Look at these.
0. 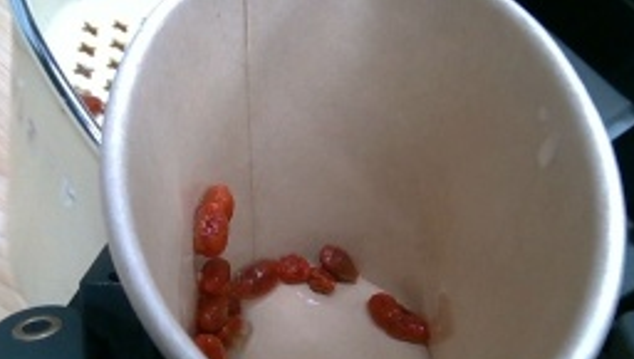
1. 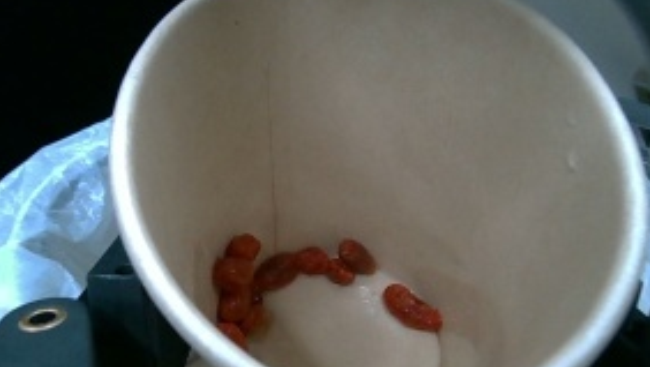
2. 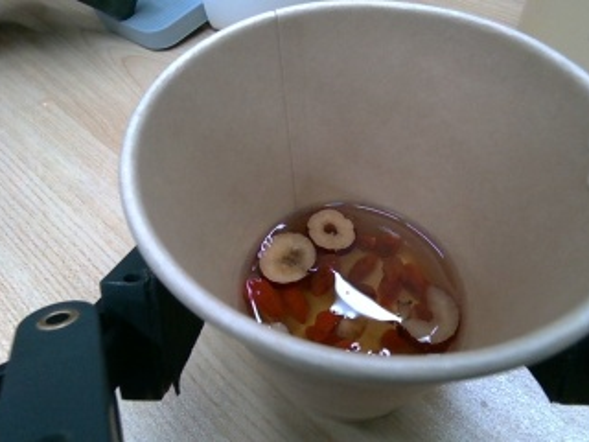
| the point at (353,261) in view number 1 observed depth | 6 inches. |
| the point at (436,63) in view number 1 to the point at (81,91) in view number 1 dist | 37 inches. |
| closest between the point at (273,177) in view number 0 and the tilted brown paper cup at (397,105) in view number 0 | The tilted brown paper cup at (397,105) in view number 0. |
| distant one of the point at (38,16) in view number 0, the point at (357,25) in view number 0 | The point at (38,16) in view number 0. |
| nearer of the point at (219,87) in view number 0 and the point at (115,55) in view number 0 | The point at (219,87) in view number 0. |
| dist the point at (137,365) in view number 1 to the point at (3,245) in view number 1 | 5 inches. |
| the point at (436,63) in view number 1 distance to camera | 4 inches. |
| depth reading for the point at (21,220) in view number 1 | 7 inches. |
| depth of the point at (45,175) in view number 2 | 7 inches. |
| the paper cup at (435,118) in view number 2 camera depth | 3 inches. |
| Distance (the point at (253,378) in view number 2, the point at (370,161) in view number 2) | 3 inches. |
